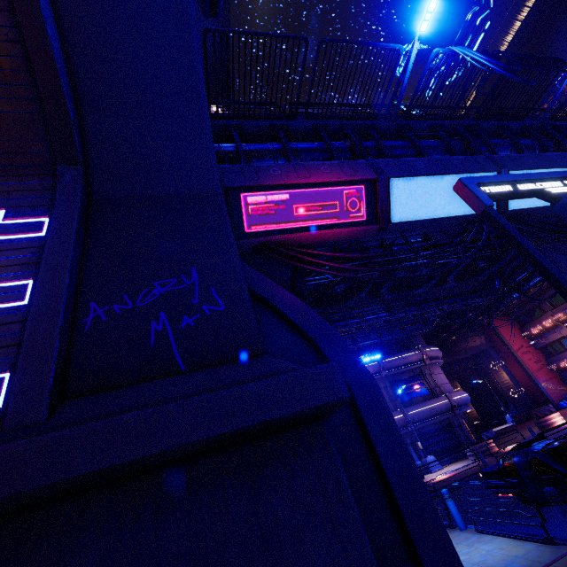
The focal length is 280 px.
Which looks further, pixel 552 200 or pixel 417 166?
pixel 417 166

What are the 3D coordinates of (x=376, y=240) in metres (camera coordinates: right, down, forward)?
(4.44, -2.04, 13.46)

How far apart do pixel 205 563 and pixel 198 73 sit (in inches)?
314

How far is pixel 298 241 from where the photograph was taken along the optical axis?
8.33 m

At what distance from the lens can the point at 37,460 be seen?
2.54 m

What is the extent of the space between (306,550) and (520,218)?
1255cm

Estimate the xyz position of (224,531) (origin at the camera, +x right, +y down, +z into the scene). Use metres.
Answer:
(-0.55, 2.31, 2.64)

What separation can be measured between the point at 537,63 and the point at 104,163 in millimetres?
13412

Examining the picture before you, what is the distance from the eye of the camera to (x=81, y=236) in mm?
4867

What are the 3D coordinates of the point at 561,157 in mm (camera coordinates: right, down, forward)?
(11037, -5017, 11266)

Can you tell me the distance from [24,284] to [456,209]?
11.5 meters

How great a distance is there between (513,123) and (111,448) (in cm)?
1724

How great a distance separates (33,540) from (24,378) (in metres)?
1.64

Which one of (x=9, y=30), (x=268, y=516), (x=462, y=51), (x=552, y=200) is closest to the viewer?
(x=268, y=516)

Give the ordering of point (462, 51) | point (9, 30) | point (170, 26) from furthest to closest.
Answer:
1. point (462, 51)
2. point (170, 26)
3. point (9, 30)

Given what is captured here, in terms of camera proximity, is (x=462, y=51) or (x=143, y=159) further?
(x=462, y=51)

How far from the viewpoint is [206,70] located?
7859 mm

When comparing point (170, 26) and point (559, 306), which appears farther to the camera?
point (559, 306)

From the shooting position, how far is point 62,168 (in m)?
5.30

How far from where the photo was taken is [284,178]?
7.87 m

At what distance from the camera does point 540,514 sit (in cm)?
667

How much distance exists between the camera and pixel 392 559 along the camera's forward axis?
489 centimetres

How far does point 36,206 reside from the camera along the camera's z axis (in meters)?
5.19
